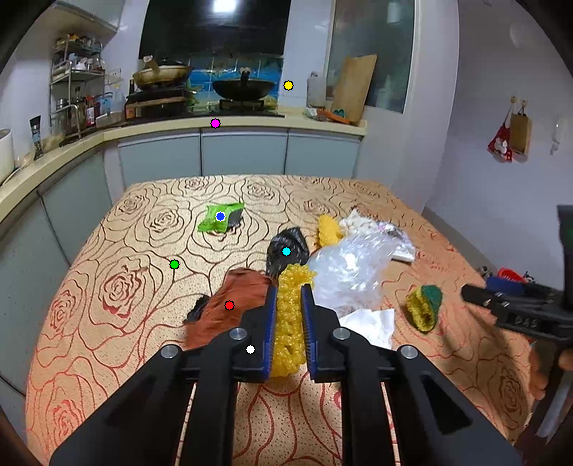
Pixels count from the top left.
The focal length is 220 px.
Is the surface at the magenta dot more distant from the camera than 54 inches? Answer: no
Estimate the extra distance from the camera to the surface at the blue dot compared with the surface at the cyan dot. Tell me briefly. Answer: 3 inches more distance.
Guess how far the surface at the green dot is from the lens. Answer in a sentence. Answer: It's 10 inches away.
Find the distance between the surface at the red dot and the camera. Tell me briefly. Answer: Around 6 inches.
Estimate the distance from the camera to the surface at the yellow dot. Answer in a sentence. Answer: It's roughly 47 inches from the lens.
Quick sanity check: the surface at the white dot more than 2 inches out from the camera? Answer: yes
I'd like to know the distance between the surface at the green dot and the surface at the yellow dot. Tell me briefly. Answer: Close to 55 inches.
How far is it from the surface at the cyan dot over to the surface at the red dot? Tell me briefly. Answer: Roughly 4 inches.
